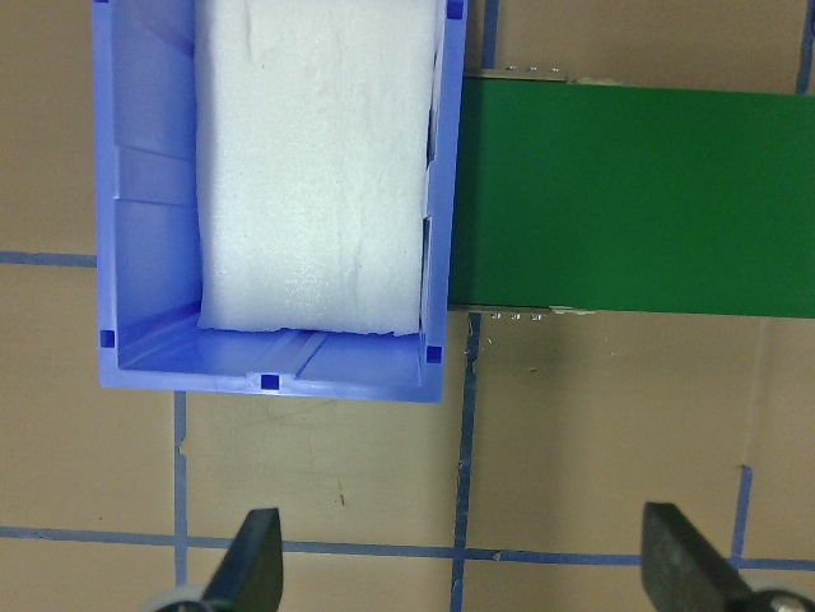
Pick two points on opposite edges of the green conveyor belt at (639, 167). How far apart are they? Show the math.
Physical span ≈ 14.5 cm
Endpoints: (632, 308), (643, 88)
Apparent span = √((643 − 632)² + (308 − 88)²) = 220 px
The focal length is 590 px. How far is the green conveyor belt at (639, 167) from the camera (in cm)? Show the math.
Distance = focal length × physical span / apparent span = 590 × 14.5 / 220 = 38.9 cm
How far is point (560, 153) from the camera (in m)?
0.39
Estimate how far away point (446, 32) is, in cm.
31.9
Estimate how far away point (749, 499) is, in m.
0.50
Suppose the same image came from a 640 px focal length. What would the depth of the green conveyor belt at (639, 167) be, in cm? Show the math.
Distance = focal length × physical span / apparent span = 640 × 14.5 / 220 = 42.2 cm
